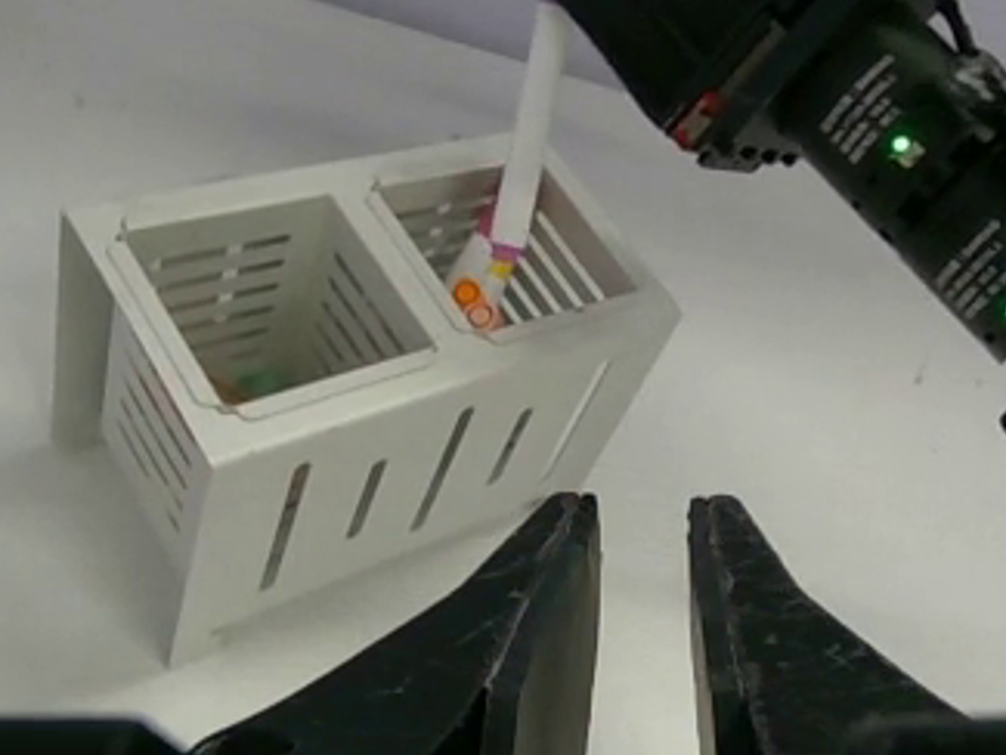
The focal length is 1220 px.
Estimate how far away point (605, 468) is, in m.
0.565
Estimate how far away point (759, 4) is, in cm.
36.4
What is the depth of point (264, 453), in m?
0.357
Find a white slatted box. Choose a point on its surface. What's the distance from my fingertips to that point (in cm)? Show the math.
Where the fingertips would meet: pixel (639, 514), depth: about 14.9 cm
White slatted box: pixel (413, 428), depth: about 40.5 cm
Ahead = object depth - fingertip depth = 40.5 - 14.9 = 25.6 cm
Right of the fingertips: about -8.5 cm
Down from the fingertips: about -0.1 cm
Distance = sqrt(ahead^2 + right^2 + down^2) = sqrt(25.6^2 + (-8.5)^2 + (-0.1)^2) = 27.0 cm
